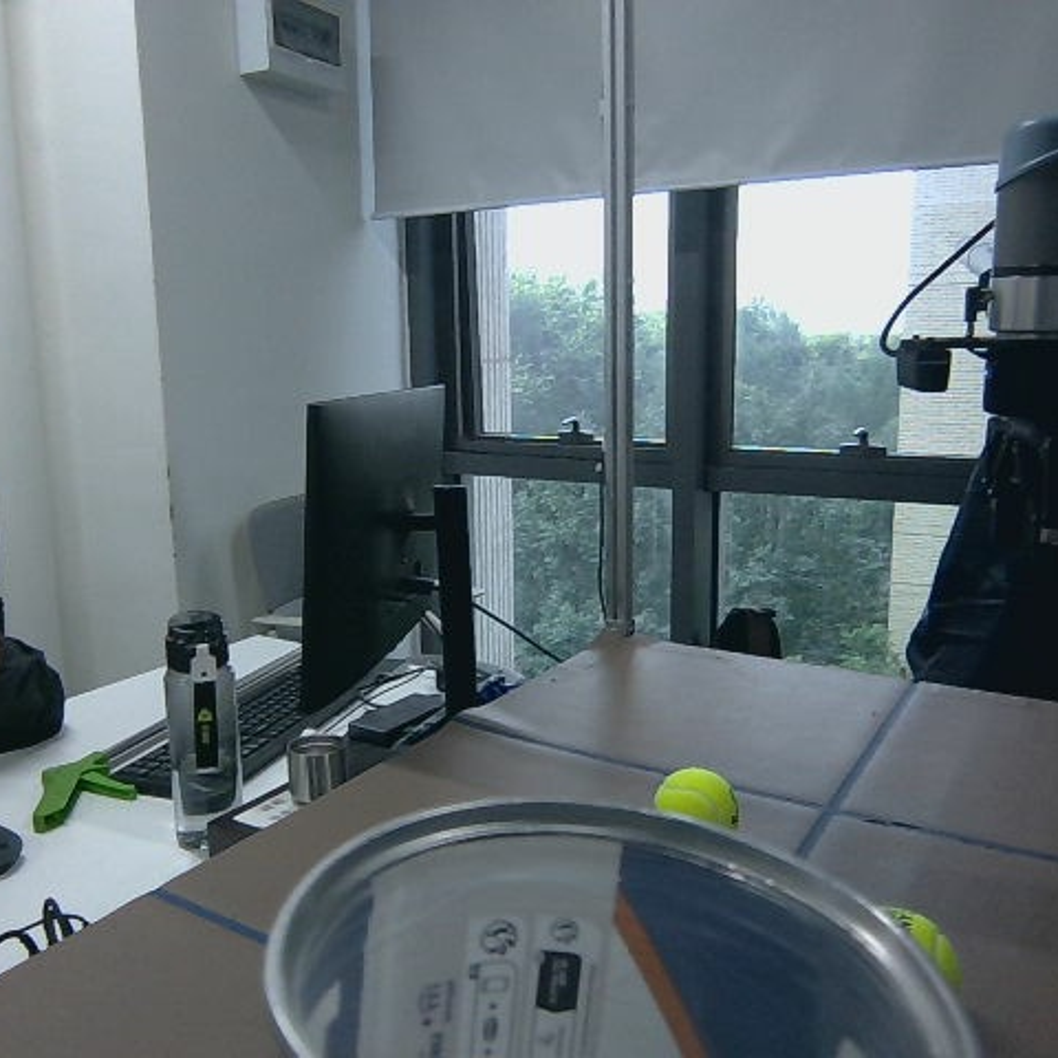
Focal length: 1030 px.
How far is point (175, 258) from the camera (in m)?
2.325
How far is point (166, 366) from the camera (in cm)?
232.3
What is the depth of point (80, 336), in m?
2.394
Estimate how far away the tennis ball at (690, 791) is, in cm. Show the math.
Real size ≈ 5.9 cm
Endpoints: (661, 784), (736, 802)
Size in pixels = √((736 − 661)² + (802 − 784)²) = 77 px
Distance = focal length × real size ÷ size in pixels = 1030 × 5.9 ÷ 77 = 78.9 cm
